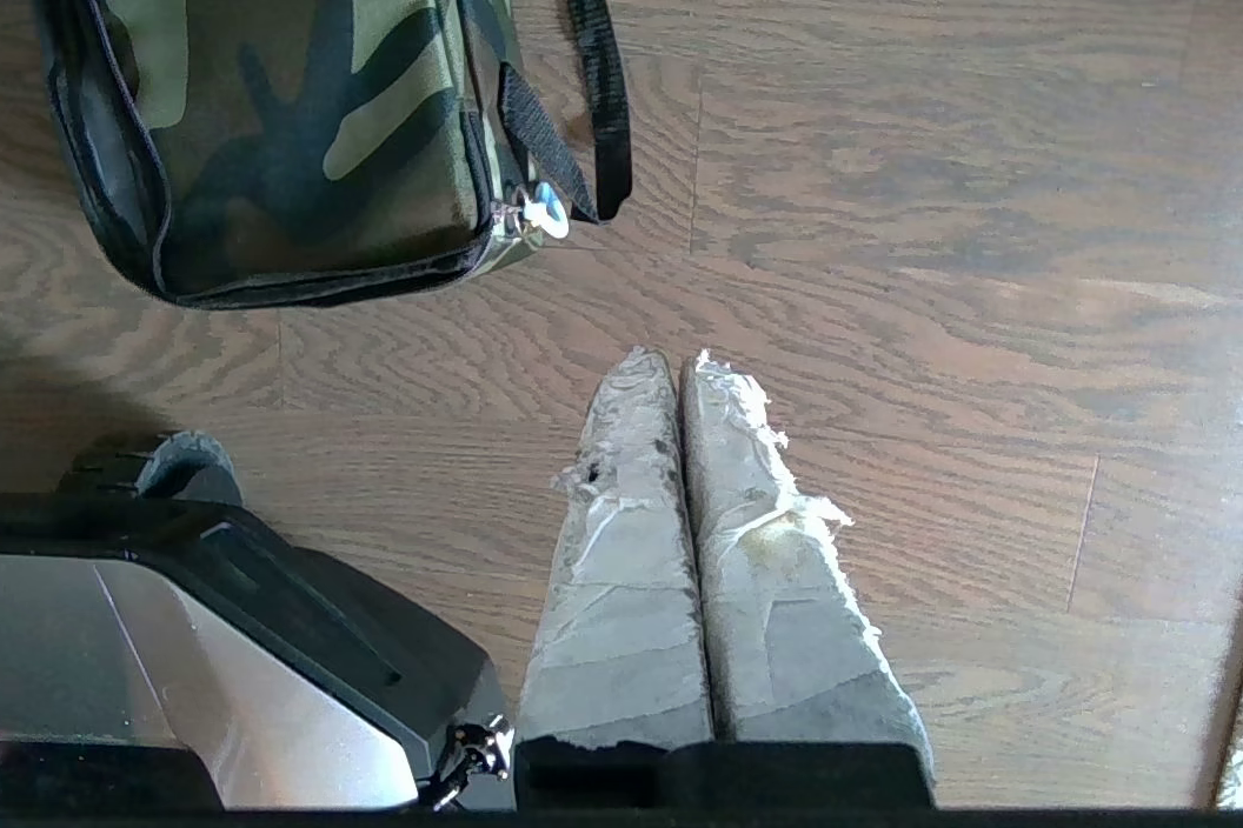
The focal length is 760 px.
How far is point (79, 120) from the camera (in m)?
0.385
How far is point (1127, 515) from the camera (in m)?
0.572
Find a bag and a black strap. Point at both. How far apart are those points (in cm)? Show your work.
Bag: pixel (314, 148), depth: about 37.6 cm
Black strap: pixel (534, 139), depth: about 41.3 cm
Difference across the image: about 10.9 cm
Depth difference = 41.3 - 37.6 = 3.7 cm
Distance = sqrt(difference across the image^2 + depth difference^2) = sqrt(10.9^2 + 3.7^2) = 11.5 cm
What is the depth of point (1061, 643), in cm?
59.6
